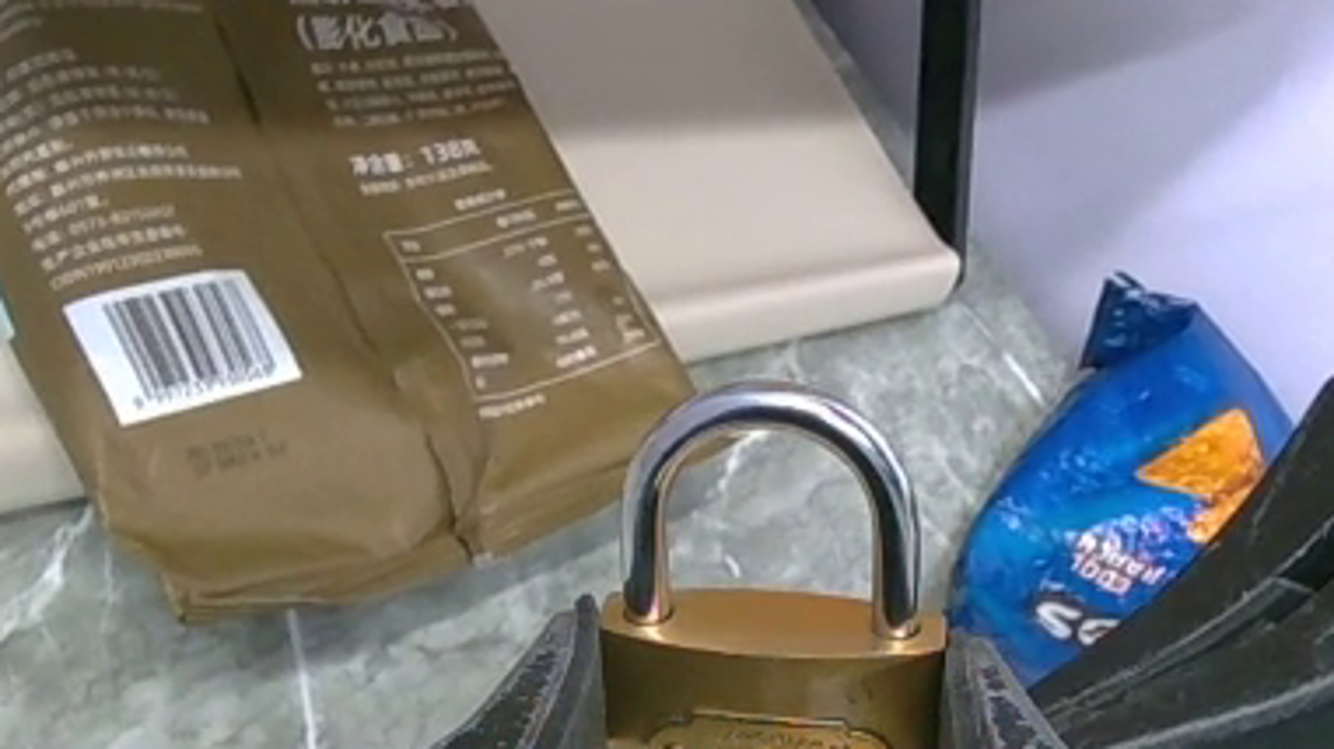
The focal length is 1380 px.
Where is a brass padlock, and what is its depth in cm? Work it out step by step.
Location: (768, 712)
Endpoints: (603, 633), (943, 633)
Size in the image = 943 - 603 = 340 px
Real size ~ 3.5 cm
Depth = focal length * real size / size in the image = 1380 * 3.5 / 340 = 14.2 cm
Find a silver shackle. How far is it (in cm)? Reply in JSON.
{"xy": [814, 414], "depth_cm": 13.4}
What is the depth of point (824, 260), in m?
0.560
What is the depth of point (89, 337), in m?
0.320
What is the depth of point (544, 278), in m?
0.432
